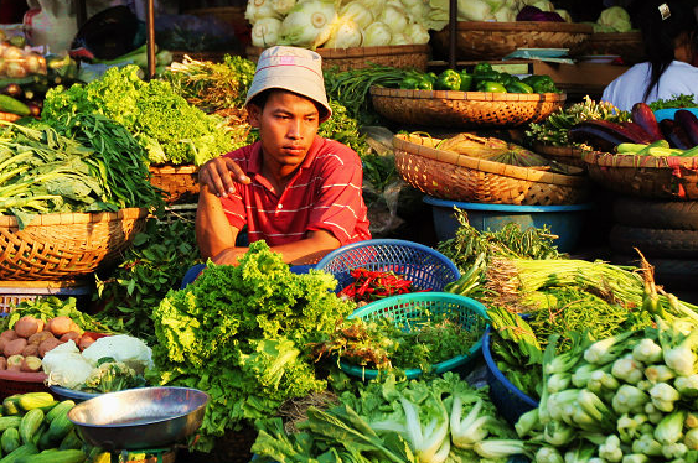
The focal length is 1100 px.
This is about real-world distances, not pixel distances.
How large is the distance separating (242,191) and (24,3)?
803 cm

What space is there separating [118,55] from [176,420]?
478cm

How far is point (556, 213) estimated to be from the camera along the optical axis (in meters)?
5.21

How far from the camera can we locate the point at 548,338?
3862 mm

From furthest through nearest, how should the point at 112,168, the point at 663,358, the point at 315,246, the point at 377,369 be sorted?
1. the point at 112,168
2. the point at 315,246
3. the point at 377,369
4. the point at 663,358

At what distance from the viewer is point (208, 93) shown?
6.52 metres

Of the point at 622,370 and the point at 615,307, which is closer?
the point at 622,370

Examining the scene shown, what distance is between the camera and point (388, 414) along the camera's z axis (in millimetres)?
3517

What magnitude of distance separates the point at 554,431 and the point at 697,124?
2391 mm

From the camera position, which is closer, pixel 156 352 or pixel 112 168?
pixel 156 352

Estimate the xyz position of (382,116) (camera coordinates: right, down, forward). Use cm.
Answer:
(19, -66, 631)

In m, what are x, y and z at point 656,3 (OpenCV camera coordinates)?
(1.81, -1.34, 6.38)

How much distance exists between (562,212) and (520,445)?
2.03 metres

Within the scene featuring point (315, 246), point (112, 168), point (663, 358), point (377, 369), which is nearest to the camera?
point (663, 358)

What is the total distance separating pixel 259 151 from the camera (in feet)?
16.0

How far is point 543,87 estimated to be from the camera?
237 inches

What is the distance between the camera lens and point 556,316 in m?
3.96

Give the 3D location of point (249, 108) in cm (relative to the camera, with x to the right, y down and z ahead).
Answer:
(-43, -54, 478)

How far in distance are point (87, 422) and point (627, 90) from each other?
13.3ft

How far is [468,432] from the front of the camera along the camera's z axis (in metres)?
3.41

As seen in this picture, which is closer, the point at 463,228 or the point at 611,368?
the point at 611,368

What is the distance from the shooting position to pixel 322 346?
376cm

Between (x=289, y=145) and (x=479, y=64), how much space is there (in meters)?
1.98
